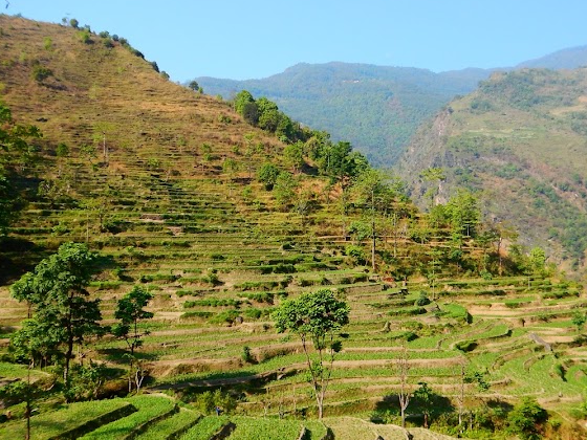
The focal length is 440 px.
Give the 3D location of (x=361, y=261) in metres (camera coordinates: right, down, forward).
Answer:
(9.24, 5.81, 60.45)

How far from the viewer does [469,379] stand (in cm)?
3375

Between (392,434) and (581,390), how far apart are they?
20.9 meters

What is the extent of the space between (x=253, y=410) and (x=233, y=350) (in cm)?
621

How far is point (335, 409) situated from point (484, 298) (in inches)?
1276

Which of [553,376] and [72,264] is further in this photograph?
[553,376]

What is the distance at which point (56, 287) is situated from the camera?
81.5 ft

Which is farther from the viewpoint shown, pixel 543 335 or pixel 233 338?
pixel 543 335

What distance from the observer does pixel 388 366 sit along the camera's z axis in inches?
1400

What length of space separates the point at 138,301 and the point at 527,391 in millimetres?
30526

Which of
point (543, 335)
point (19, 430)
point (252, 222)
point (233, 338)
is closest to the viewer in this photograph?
point (19, 430)

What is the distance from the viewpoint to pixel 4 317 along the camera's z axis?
1329 inches

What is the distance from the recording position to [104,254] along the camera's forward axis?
46.4 meters

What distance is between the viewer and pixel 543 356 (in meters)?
42.3

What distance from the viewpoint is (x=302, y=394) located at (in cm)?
3154

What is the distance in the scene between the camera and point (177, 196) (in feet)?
219

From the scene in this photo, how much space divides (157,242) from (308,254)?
19.3 meters

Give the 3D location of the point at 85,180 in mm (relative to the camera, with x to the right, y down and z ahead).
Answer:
(-30294, -5609, 63034)

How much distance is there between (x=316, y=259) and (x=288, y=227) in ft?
33.2

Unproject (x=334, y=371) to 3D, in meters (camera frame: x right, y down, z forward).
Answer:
(3.28, 12.15, 34.66)

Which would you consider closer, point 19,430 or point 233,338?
point 19,430

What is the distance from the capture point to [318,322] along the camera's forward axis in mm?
30321

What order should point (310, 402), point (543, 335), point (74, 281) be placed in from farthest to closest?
point (543, 335) → point (310, 402) → point (74, 281)
